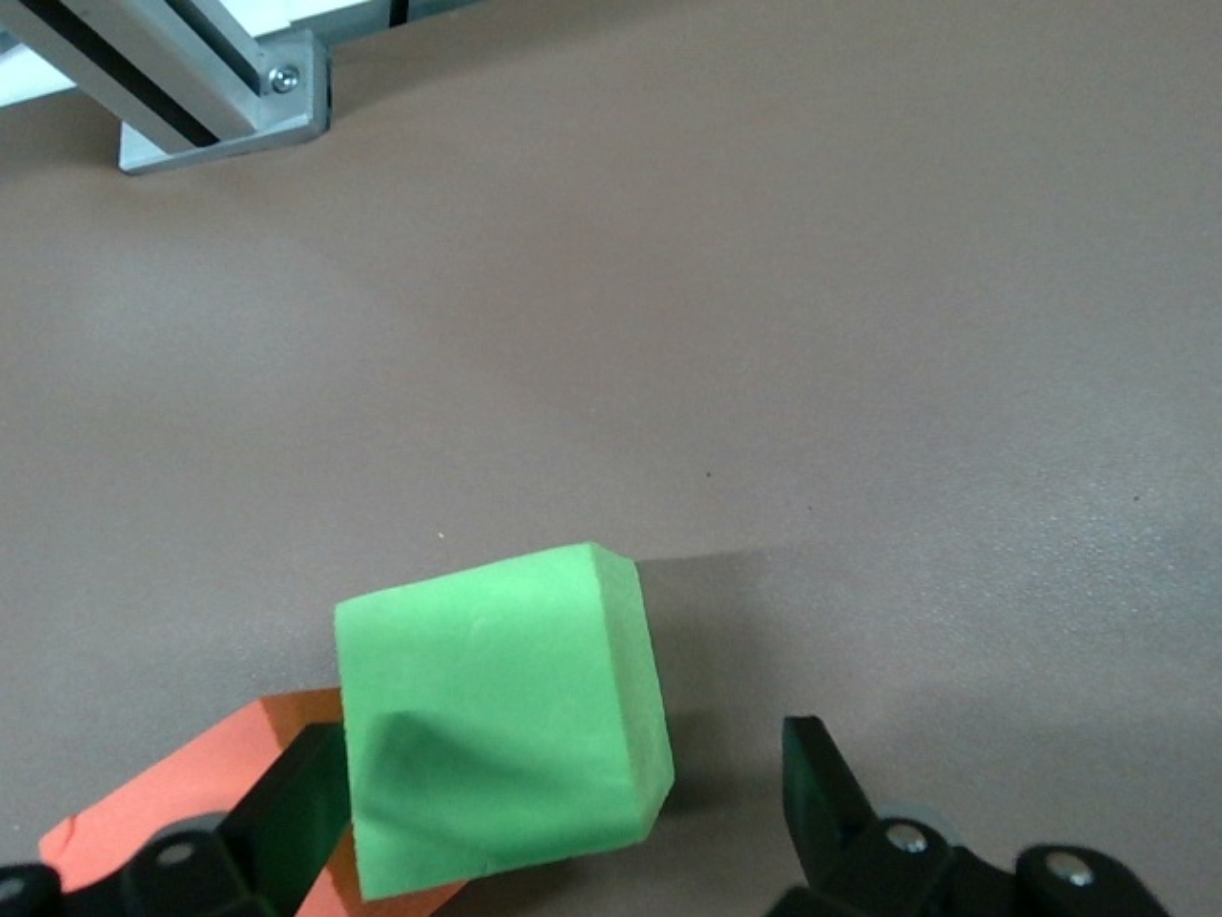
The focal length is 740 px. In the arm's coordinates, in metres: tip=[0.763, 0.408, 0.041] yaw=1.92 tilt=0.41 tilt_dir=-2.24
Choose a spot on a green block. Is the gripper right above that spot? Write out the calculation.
Green block: pixel (501, 717)
Where the gripper would land: (567, 730)
Error right in the image ≈ -0.008 m
Error up in the image ≈ 0.005 m
Image right, in the arm's axes = (cos(yaw), sin(yaw)) = (cos(1.92), sin(1.92)) = (-0.342, 0.940)
Image up, in the arm's axes = (-sin(yaw), cos(yaw)) = (-0.940, -0.342)
Move = error right × image right + error up × image up = -0.008 × (-0.342, 0.940) + 0.005 × (-0.940, -0.342) = (-0.002, -0.009) m
Goal = tip + move = (0.763, 0.408) + (-0.002, -0.009) = (0.761, 0.399) m
Distance to move = √((-0.002)² + (-0.009)²) = 0.009 m
Lined up (within 0.02 m)? 0.009 < 0.02, so yes
